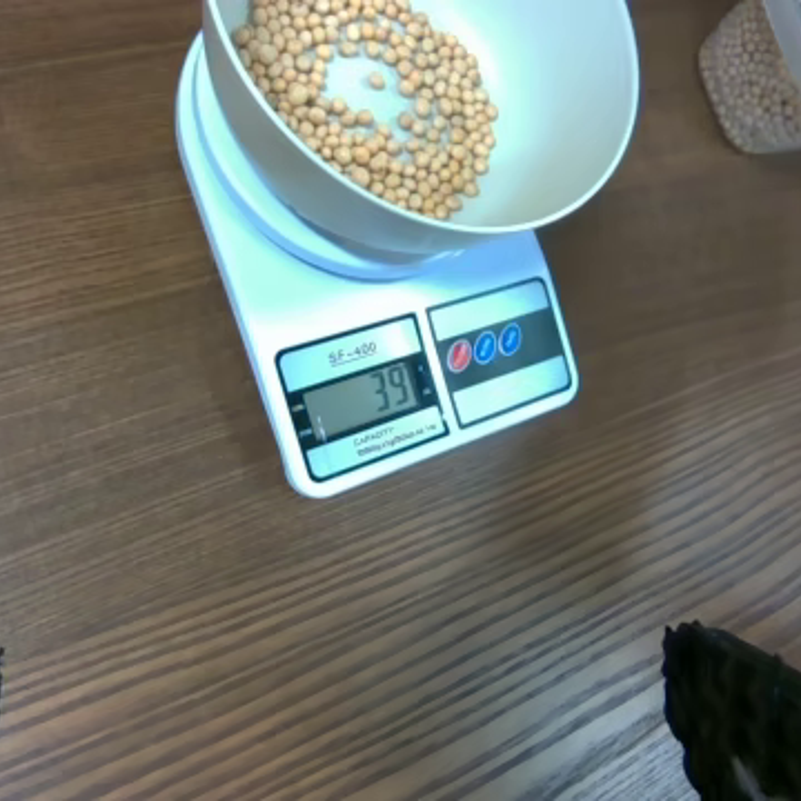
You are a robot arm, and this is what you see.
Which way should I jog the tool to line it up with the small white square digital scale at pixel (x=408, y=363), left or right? right
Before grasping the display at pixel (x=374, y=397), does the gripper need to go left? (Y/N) N
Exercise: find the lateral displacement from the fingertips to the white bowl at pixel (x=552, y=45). right by 9 centimeters
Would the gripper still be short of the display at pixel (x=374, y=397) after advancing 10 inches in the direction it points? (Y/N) N
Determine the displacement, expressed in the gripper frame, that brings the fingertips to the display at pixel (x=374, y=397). right by 1 centimeter; down by 6 centimeters; forward by 20 centimeters
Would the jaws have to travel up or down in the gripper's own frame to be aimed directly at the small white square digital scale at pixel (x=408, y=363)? down
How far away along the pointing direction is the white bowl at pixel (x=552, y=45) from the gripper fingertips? 27 centimeters
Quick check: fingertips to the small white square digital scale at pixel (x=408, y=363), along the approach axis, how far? 21 centimeters
